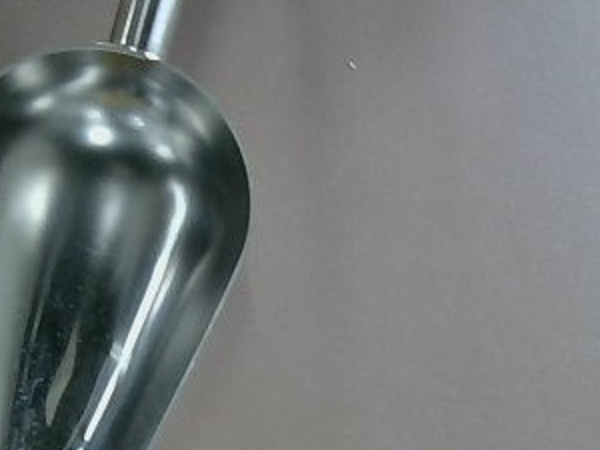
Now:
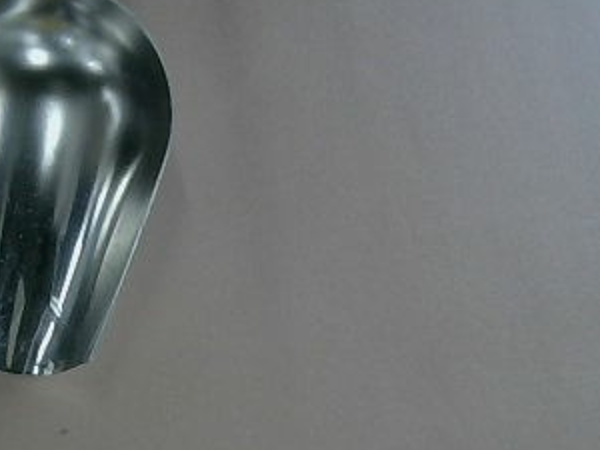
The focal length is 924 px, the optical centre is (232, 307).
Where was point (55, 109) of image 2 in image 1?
[113, 194]
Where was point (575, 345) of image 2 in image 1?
out of view
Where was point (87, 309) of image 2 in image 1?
[128, 426]
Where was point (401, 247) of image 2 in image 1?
[491, 380]
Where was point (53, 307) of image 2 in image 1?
[88, 418]
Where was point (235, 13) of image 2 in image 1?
[325, 97]
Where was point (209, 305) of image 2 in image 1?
[265, 429]
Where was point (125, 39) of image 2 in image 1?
[202, 126]
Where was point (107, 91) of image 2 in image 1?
[175, 180]
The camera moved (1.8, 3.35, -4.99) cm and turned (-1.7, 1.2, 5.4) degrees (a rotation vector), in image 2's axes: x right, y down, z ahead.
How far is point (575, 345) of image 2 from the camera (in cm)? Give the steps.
Match in image 1: out of view, so can't triangulate
Depth by eye: about 40.0 cm
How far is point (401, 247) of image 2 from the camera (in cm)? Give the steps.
Match in image 1: (491, 380)
Lens distortion: small
With the camera's turn undone = (491, 380) rotated by (1.7, -1.2, -5.4) degrees = (474, 329)
Disparity in y = 329 - 247 = 82 px
Pixels from centre = 329 - 307 = 22 px
Depth = (focal length * move down - pixels from centre * move ahead) / disparity = (924 * 3.35 - 22 * (-4.99)) / 82 = (3095.4 - (-109.78)) / 82 = 3205.18 / 82 = 39.1 cm
